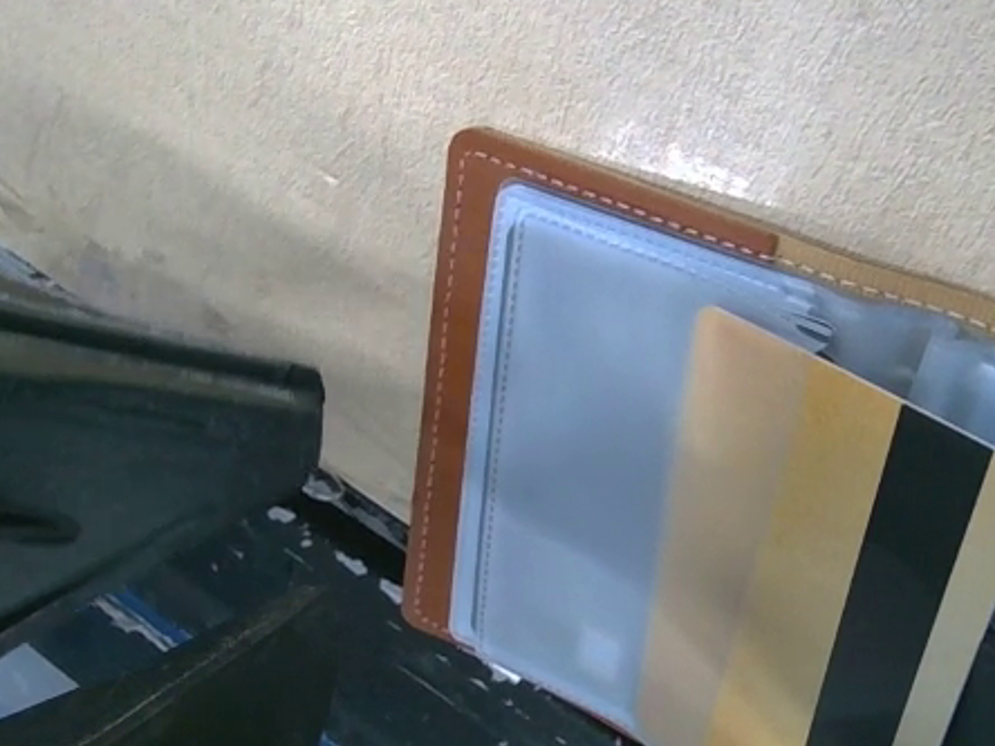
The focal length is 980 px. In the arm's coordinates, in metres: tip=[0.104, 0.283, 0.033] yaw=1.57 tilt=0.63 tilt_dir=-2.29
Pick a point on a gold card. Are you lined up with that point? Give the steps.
Gold card: pixel (850, 511)
Going straight down, the gripper lands at: (663, 568)
Gap right in the picture ≈ 0.032 m
Gap up in the picture ≈ 0.023 m
Picture right, in the arm's axes = (cos(yaw), sin(yaw)) = (cos(1.57), sin(1.57)) = (0.001, 1.000)
Picture up, in the arm's axes = (-sin(yaw), cos(yaw)) = (-1.000, 0.001)
Move = gap right × picture right + gap up × picture up = 0.032 × (0.001, 1.000) + 0.023 × (-1.000, 0.001) = (-0.023, 0.032) m
Goal = tip + move = (0.104, 0.283) + (-0.023, 0.032) = (0.081, 0.315) m
Length of the move = √((-0.023)² + 0.032²) = 0.039 m
Lined up (within 0.02 m)? 0.039 ≥ 0.02, so no
